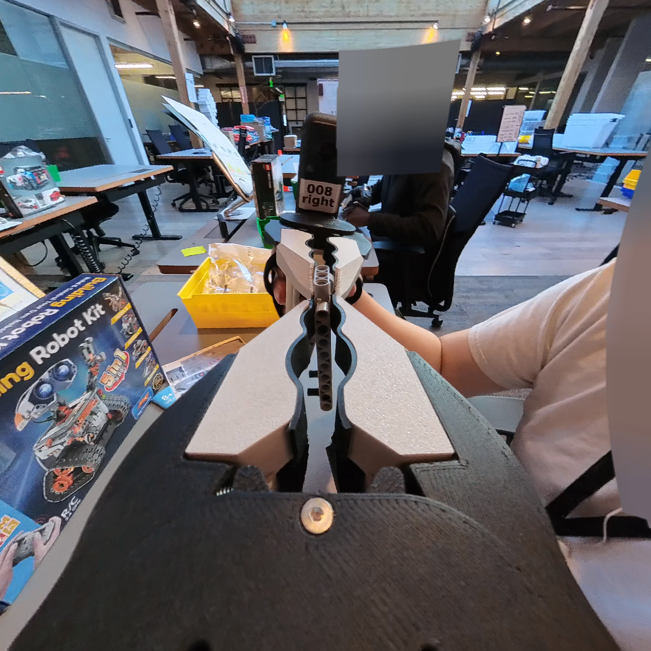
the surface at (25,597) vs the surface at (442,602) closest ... The surface at (442,602)
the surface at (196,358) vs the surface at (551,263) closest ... The surface at (196,358)
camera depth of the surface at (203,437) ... 0.068 meters
